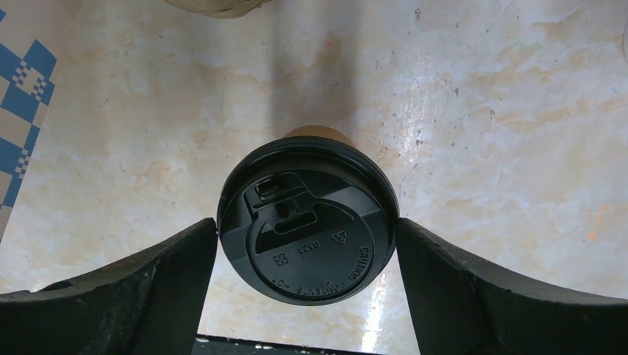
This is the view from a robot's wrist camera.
So how far away from us is pixel (248, 146) in this picture in centimetres? Round it. Tell me briefly. Around 24cm.
In terms of depth, which comes first from the camera: pixel (241, 283) or pixel (595, 160)? Tell me briefly. Pixel (595, 160), by the look of it.
Camera-to-pixel (238, 137) range in centimetres? Round it. Tell me briefly. Around 24cm.
How far is pixel (238, 137) from pixel (241, 283) in centimetres? Round it. Tell me briefly. Best guess: 14cm.
Work out how far pixel (486, 239) is from the camera's viewpoint. I need it in centimetres. Round it. Tell me briefly. About 26cm from the camera.
